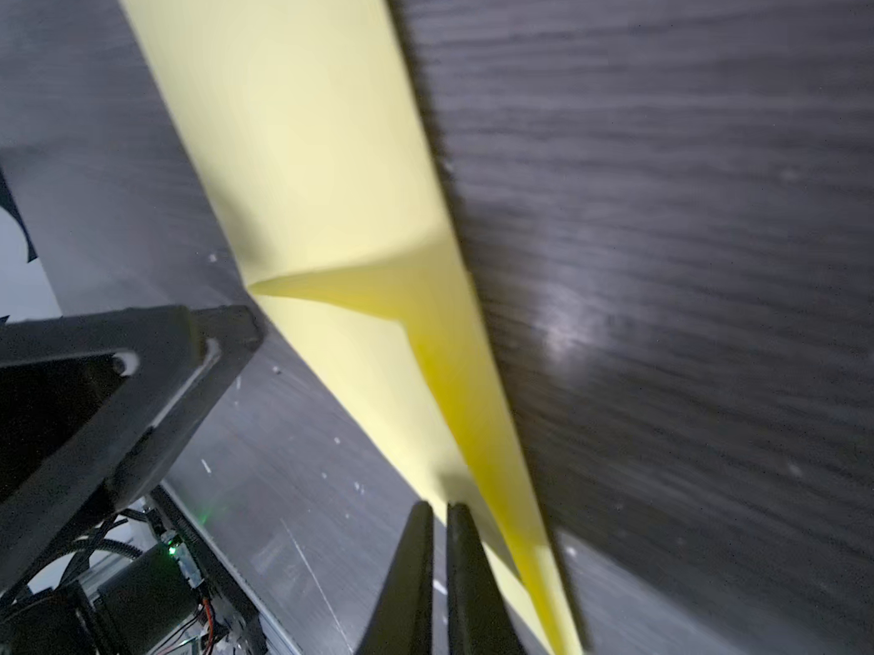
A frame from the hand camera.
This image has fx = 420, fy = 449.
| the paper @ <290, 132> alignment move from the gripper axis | 32 mm to the left; 74 mm up |
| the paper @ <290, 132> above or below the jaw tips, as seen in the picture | above |
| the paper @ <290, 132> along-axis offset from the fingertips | 33 mm |
